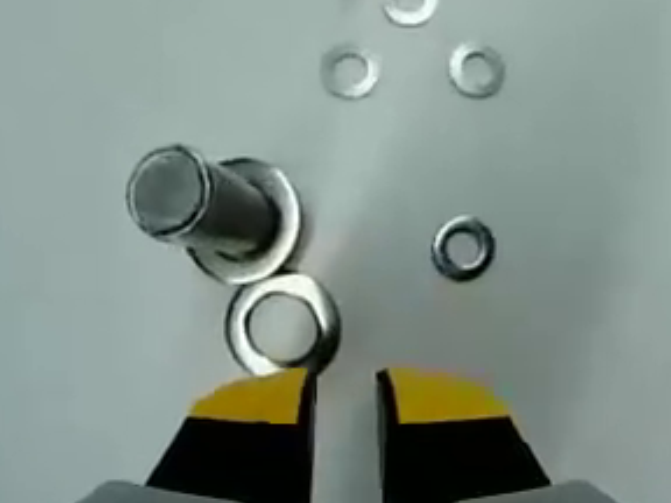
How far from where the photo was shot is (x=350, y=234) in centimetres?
15.3

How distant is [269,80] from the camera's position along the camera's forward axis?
15.7 cm

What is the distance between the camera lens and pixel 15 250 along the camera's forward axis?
6.42 inches

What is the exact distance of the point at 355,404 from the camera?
15.1 centimetres

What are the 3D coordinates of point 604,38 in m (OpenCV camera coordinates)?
(0.099, -0.073, 0.148)

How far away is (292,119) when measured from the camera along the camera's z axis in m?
0.16

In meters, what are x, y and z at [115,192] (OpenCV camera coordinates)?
(-0.077, -0.018, 0.160)

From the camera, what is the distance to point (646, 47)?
0.480 feet

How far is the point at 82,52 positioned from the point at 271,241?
0.11 metres

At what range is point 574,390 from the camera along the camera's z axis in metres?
0.15

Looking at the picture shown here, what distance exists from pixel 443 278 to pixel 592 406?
0.07 metres

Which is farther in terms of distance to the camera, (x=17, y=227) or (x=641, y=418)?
(x=17, y=227)

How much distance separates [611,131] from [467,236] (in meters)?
0.06

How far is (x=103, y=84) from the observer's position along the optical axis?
162 millimetres

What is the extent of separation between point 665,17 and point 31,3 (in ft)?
0.89

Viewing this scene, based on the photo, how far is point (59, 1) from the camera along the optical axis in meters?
0.17

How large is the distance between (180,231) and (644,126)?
0.15 meters

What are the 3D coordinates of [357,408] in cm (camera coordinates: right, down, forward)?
(0.7, 5.0, 15.1)

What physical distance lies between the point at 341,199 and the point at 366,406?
6.6 centimetres
